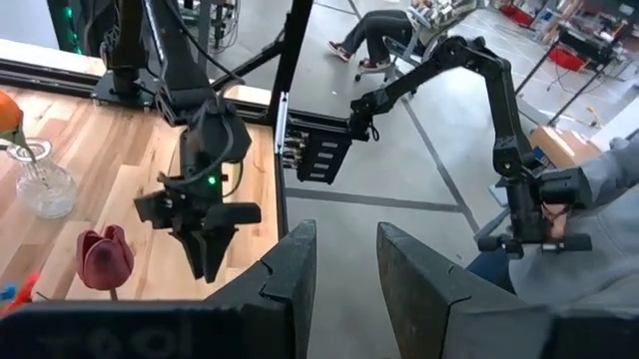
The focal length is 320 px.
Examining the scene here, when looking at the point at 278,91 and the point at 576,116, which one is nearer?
the point at 278,91

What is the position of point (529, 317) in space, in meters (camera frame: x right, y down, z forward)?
(0.026, 0.017, 0.040)

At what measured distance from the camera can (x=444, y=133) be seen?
3029 mm

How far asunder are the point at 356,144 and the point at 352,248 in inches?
38.34

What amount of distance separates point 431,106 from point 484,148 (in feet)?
2.244

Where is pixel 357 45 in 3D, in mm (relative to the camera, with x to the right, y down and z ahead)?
(364, -1372, 3223)

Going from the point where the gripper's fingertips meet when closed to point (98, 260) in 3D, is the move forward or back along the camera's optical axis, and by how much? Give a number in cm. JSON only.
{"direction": "forward", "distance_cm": 10.9}

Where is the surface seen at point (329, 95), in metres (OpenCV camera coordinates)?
(0.073, -0.754, 2.796)

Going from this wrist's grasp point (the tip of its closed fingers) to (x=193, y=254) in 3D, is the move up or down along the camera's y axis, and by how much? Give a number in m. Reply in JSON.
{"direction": "down", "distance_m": 0.083}

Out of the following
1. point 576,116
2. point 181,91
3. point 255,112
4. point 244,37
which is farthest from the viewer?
point 576,116

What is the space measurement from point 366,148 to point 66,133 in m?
2.031

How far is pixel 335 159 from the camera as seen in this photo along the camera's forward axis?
0.974 metres

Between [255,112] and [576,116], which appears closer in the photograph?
[255,112]

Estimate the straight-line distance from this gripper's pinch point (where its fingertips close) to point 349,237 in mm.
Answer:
1739

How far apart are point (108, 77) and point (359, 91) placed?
96.86 inches

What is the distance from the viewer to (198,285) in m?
0.527

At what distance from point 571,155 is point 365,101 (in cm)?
264.9

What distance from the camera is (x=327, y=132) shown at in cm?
91.5

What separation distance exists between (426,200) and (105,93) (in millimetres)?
1962

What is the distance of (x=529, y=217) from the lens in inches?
23.94

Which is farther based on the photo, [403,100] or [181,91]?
[403,100]

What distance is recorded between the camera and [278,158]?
2.625 feet

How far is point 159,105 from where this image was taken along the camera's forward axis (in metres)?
0.444

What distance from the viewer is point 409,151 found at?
264.2cm

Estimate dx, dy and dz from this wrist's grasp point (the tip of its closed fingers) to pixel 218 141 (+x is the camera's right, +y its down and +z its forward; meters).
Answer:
(-0.133, -0.068, 0.274)

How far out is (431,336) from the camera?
0.215 ft

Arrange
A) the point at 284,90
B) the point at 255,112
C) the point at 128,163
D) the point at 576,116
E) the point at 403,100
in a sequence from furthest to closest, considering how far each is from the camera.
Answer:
the point at 576,116
the point at 403,100
the point at 255,112
the point at 284,90
the point at 128,163
